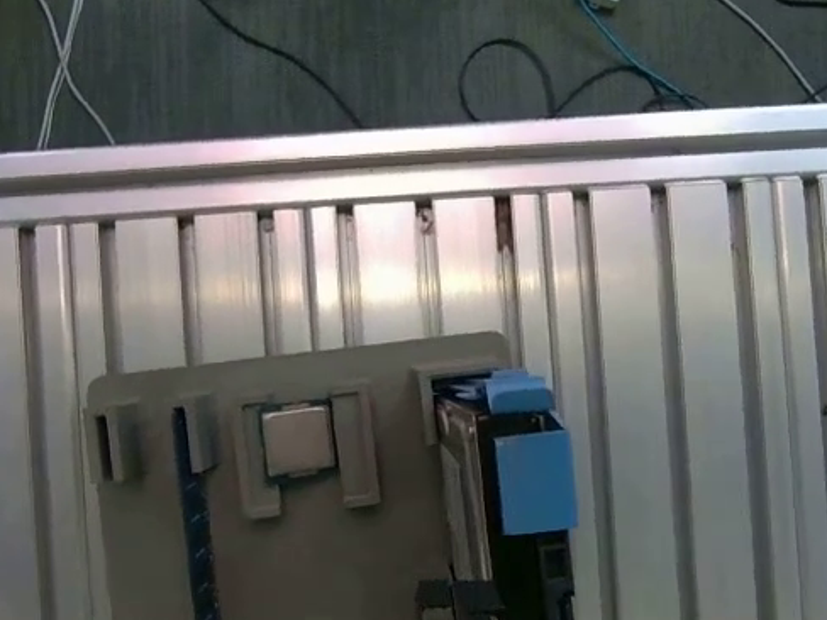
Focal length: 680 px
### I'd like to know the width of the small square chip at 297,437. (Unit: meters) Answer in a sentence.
That'd be about 0.03 m.

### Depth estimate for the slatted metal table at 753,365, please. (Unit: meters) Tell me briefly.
Around 0.34 m.

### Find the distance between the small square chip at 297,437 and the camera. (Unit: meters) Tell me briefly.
Roughly 0.32 m.

